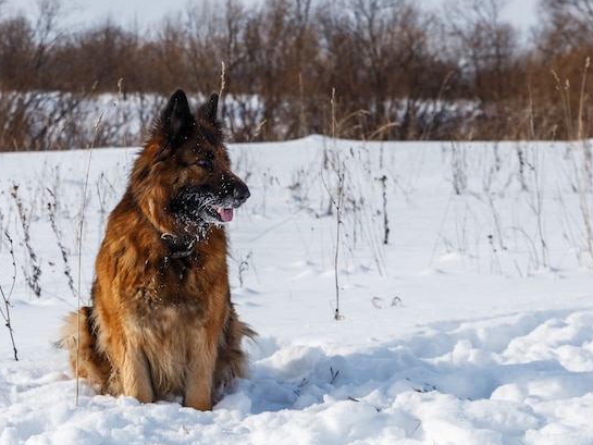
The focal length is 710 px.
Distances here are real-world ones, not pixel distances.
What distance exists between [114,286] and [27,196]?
21.3 ft

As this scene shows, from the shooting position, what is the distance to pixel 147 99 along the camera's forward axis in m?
18.2

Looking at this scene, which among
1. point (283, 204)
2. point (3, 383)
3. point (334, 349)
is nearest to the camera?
point (3, 383)

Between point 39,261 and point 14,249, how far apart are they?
39.6 inches

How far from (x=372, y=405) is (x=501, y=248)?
4.63 m

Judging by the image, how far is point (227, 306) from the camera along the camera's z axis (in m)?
3.56

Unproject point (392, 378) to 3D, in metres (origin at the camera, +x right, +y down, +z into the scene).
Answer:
(0.48, 0.78, 3.56)

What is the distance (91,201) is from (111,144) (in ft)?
21.3

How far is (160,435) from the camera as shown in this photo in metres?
2.76

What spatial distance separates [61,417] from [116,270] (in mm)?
686

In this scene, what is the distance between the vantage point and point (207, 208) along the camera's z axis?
3.26 meters

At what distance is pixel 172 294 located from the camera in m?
3.19

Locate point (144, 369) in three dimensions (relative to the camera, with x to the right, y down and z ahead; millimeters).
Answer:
(-712, 686, 3328)

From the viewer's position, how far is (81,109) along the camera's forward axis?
638 inches

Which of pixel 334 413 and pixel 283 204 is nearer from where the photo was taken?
pixel 334 413

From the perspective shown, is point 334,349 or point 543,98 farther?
point 543,98

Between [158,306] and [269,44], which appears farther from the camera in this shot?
[269,44]

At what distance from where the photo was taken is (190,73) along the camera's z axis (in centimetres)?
1864

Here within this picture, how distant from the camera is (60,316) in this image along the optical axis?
16.2ft

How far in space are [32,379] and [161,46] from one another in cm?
1735

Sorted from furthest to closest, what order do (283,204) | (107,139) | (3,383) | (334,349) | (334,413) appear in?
(107,139) → (283,204) → (334,349) → (3,383) → (334,413)

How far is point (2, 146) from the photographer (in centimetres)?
1296

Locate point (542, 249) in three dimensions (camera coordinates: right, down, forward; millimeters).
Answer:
(2376, 263, 6903)
